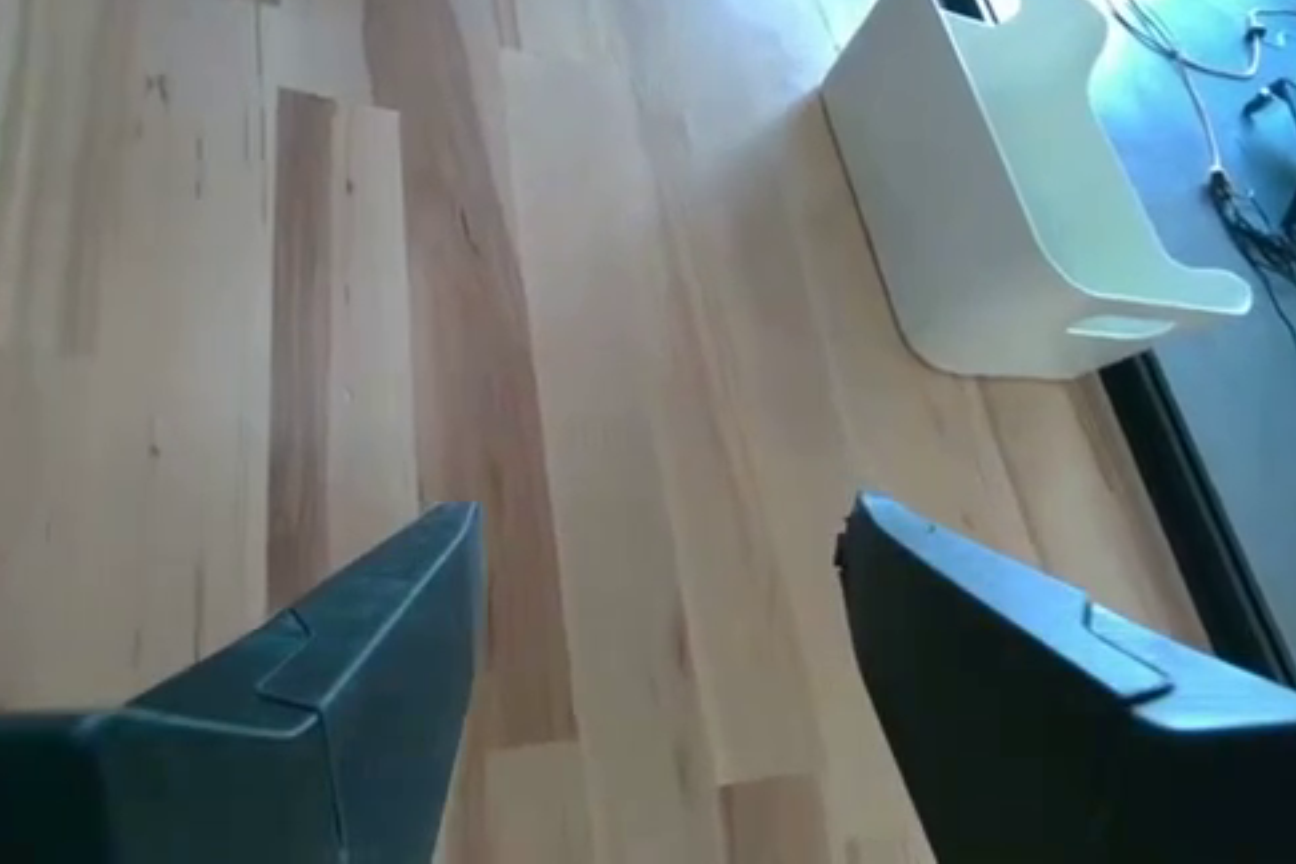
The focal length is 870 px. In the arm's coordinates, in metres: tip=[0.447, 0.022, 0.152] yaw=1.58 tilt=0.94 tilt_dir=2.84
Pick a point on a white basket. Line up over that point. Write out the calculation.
White basket: pixel (1038, 286)
Spot straight below the gripper: (404, 714)
Gap right in the picture ≈ 0.219 m
Gap up in the picture ≈ 0.163 m
Picture right, in the arm's axes = (cos(yaw), sin(yaw)) = (cos(1.58), sin(1.58)) = (-0.009, 1.000)
Picture up, in the arm's axes = (-sin(yaw), cos(yaw)) = (-1.000, -0.009)
Move = gap right × picture right + gap up × picture up = 0.219 × (-0.009, 1.000) + 0.163 × (-1.000, -0.009) = (-0.165, 0.218) m
Target = tip + move = (0.447, 0.022) + (-0.165, 0.218) = (0.282, 0.240) m
Distance to move = √((-0.165)² + 0.218²) = 0.273 m
Already lined up (within 0.02 m)? 0.273 ≥ 0.02, so no
